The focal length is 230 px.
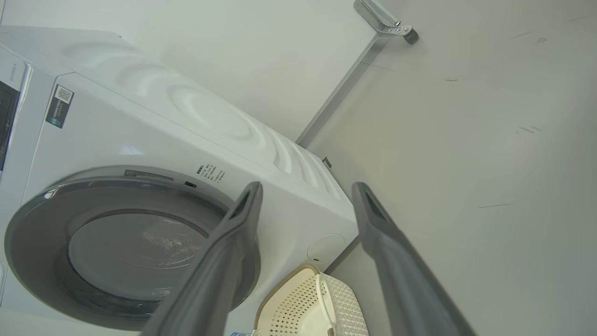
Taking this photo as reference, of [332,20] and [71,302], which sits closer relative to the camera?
[71,302]

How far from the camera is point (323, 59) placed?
0.939 metres

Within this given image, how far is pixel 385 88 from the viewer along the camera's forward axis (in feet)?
2.795

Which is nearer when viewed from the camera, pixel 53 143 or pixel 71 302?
pixel 53 143

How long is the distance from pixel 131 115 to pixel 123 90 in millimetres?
68

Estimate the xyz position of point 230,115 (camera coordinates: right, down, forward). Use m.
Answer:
(-0.175, -0.136, 0.603)

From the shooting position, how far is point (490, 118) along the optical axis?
495 mm

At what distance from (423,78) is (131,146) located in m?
0.793

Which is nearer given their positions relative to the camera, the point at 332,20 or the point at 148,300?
the point at 148,300

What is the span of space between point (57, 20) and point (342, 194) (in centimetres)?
101.5

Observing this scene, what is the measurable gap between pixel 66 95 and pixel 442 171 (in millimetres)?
709

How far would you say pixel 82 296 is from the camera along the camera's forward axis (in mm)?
471

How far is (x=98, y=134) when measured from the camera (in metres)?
0.343

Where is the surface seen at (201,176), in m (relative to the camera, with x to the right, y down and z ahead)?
(-0.174, 0.016, 0.417)

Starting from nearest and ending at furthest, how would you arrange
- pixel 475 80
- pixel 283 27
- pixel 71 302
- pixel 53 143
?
pixel 53 143
pixel 71 302
pixel 475 80
pixel 283 27

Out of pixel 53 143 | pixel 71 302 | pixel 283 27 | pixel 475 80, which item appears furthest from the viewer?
pixel 283 27

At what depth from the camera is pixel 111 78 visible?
0.379 metres

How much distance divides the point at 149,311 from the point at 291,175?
1.565 ft

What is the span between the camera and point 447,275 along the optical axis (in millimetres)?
425

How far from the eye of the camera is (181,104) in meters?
0.473

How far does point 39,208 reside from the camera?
13.43 inches

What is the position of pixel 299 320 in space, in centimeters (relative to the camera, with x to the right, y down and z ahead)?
(0.5, 43.0, 64.1)

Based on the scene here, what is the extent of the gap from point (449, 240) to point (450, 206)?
0.070 metres
